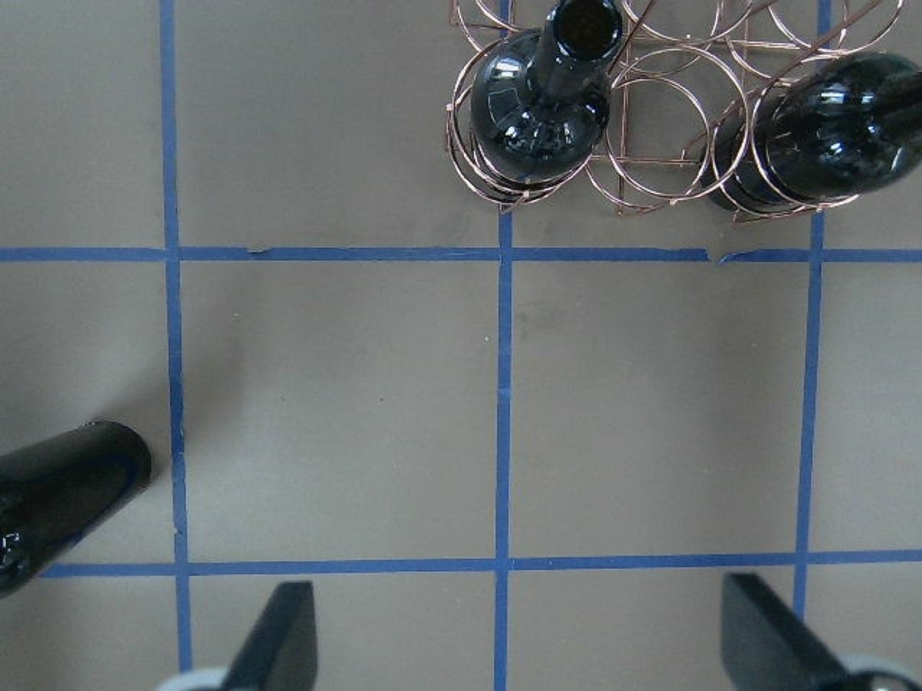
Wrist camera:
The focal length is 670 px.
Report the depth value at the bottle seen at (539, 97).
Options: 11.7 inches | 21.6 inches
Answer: 11.7 inches
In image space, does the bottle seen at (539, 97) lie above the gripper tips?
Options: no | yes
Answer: yes
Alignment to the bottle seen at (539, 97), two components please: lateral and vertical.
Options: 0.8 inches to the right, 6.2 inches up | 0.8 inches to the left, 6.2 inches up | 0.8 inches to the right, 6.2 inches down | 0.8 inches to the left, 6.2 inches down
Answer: 0.8 inches to the right, 6.2 inches up
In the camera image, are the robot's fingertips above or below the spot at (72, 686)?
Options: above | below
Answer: above
